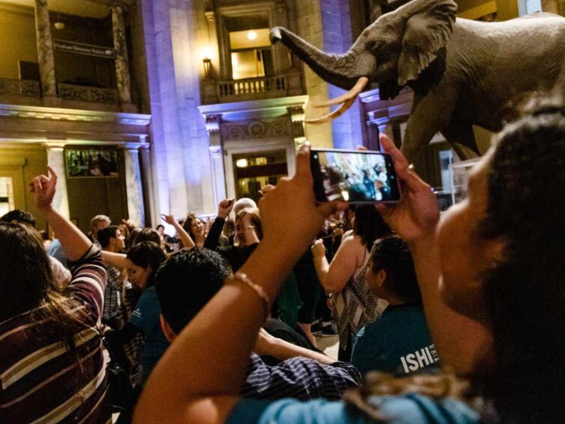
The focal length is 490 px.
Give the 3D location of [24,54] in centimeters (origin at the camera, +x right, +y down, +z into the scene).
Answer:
(-983, -601, 1855)

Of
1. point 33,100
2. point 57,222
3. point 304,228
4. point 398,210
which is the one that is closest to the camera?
point 304,228

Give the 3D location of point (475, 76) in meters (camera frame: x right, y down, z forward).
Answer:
(1.30, -0.91, 3.33)

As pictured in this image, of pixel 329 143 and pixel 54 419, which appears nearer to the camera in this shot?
pixel 54 419

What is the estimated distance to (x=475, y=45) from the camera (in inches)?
133

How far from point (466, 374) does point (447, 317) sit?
0.40m

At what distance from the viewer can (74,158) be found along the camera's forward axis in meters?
16.4

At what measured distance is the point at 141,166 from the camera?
18.3 metres

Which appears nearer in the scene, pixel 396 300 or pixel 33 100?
pixel 396 300

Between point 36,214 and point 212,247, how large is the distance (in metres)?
17.0

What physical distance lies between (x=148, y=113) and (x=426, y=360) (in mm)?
17688

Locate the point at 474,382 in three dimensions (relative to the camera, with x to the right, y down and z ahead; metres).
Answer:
(0.26, 0.23, 0.68)

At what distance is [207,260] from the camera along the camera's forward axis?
1609 millimetres

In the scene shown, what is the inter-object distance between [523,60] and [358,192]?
9.29ft

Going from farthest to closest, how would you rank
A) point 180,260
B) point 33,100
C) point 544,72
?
point 33,100 → point 544,72 → point 180,260

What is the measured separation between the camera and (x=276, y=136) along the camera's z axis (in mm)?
17119

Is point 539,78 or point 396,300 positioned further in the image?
point 539,78

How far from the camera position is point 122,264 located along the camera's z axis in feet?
13.1

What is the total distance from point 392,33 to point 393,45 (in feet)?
0.29

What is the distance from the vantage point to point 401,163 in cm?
125

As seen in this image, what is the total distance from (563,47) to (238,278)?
10.7 feet

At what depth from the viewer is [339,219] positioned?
22.8ft

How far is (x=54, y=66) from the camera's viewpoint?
18082 mm
